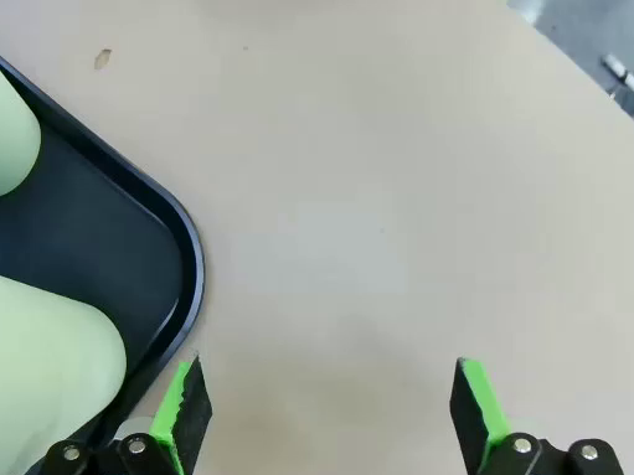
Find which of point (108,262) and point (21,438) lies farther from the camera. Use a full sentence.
Between point (108,262) and point (21,438), the more distant from the lens is point (108,262).

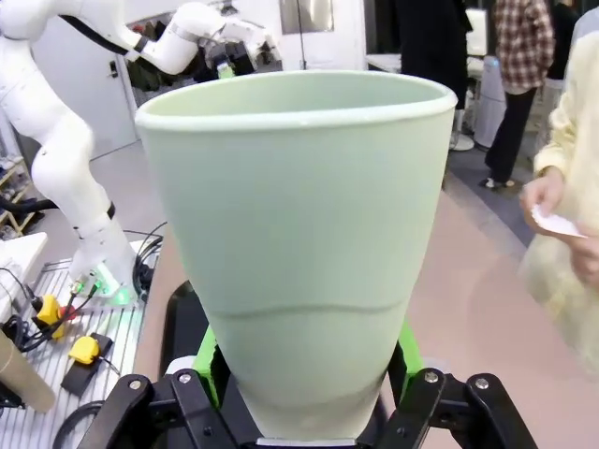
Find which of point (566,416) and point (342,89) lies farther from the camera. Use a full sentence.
Between point (566,416) and point (342,89), the more distant from the lens is point (566,416).

